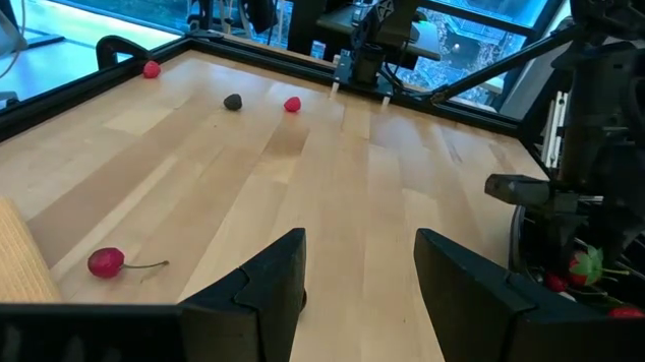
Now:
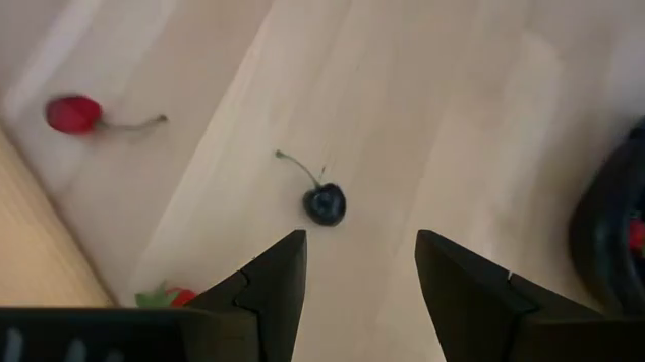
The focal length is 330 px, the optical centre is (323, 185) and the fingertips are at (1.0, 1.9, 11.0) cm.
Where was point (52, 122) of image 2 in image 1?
[93, 264]
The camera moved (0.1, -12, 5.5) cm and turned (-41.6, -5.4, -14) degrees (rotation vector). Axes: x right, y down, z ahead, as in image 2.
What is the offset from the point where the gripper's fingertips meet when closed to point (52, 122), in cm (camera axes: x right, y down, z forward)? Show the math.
Match in image 1: (93, 264)
Lens distortion: small
Corrected for the turn = (93, 264) rotated by (41.6, 5.4, 14) degrees = (123, -52)
Parallax in y = -52 − 122 = -174 px
Pixels from centre = -52 − 185 = -237 px
Depth = (focal length × move down − pixels from centre × move ahead) / parallax = (330 × (-12) − (-237) × 5.5) / (-174) = (-3960 − (-1303.5)) / (-174) = -2656.5 / (-174) = 15.3 cm
Right of the camera ≈ -12.8 cm
Down from the camera ≈ -2.9 cm
From the fingertips = (right, down, depth) − fingertips = (-12.8, -2.9, 15.3) − (1.0, 1.9, 11.0) = (-13.8, -4.8, 4.3) cm
Between the fingers? no
